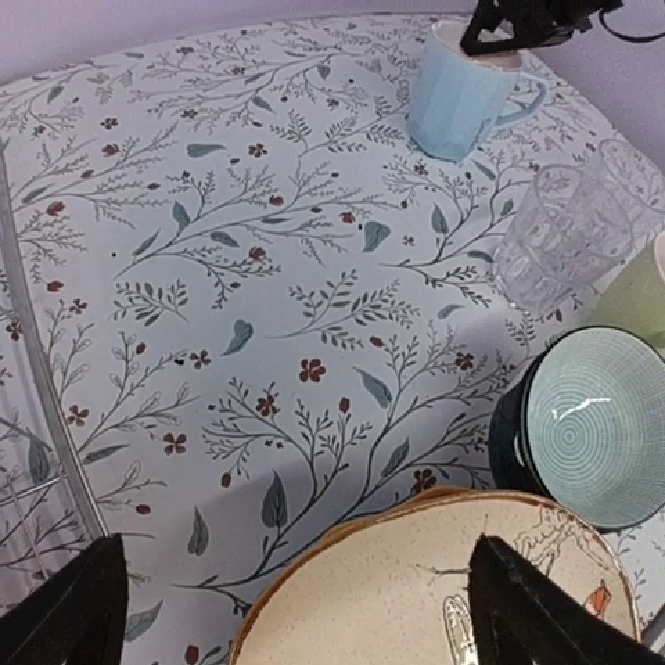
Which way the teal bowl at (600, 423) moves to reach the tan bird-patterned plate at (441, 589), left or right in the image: left.
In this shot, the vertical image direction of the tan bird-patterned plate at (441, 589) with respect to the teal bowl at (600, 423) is down.
